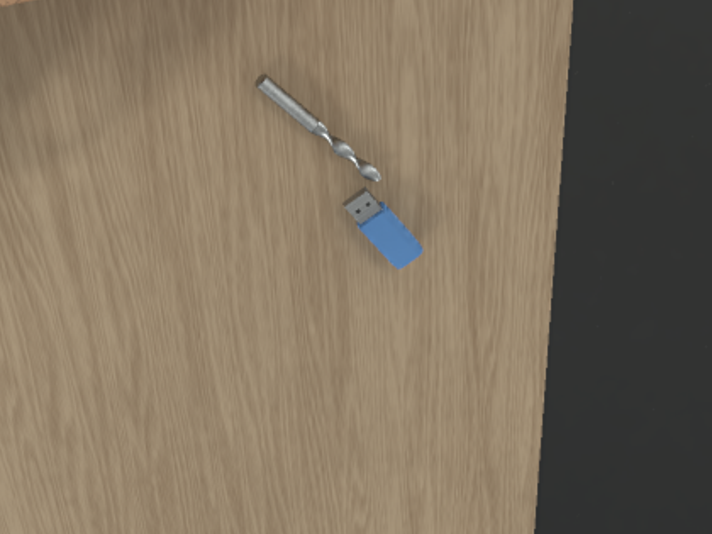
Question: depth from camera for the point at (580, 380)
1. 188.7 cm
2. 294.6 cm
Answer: 1. 188.7 cm

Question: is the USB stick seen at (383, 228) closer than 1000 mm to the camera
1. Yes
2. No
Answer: 1. Yes

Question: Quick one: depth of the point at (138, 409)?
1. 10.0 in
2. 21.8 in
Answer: 2. 21.8 in

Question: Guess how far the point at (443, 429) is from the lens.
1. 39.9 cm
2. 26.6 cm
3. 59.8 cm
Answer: 3. 59.8 cm

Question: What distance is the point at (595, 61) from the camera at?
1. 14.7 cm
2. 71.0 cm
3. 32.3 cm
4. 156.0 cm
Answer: 4. 156.0 cm

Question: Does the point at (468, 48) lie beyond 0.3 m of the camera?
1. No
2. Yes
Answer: 2. Yes

